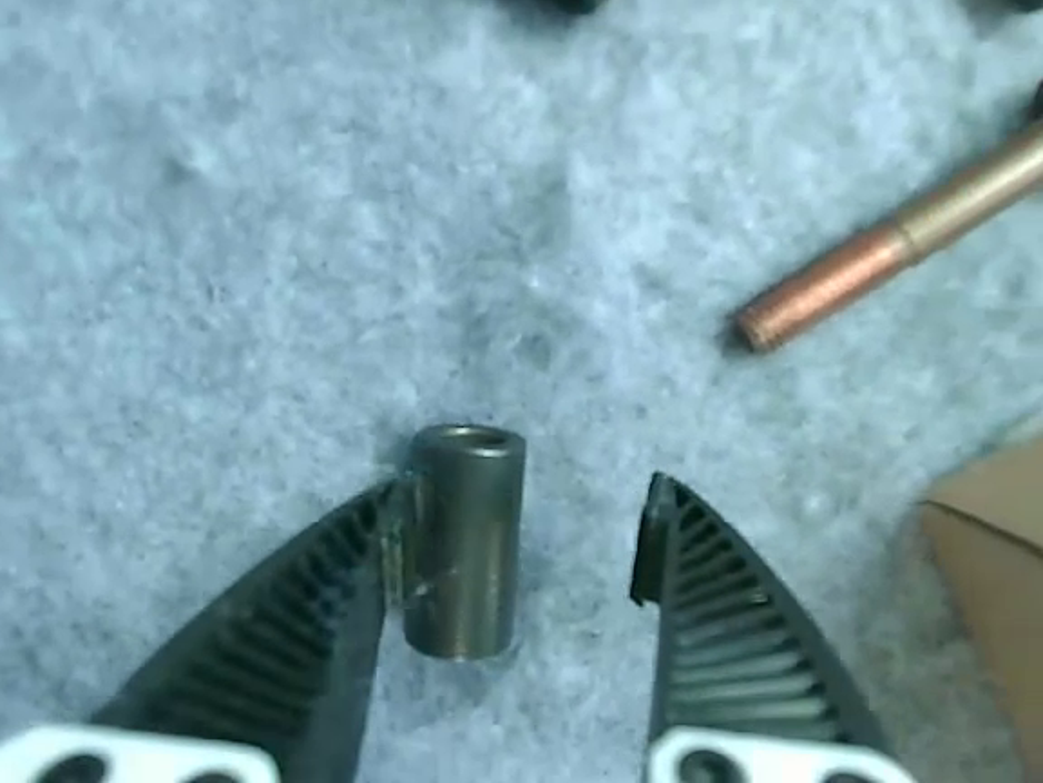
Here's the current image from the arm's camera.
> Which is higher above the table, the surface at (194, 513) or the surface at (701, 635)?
surface at (701, 635)
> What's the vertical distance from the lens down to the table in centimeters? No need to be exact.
13
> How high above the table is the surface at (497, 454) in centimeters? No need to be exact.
2
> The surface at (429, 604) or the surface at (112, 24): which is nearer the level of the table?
surface at (112, 24)
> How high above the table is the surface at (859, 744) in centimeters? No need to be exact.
7
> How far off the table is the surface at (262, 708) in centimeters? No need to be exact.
6
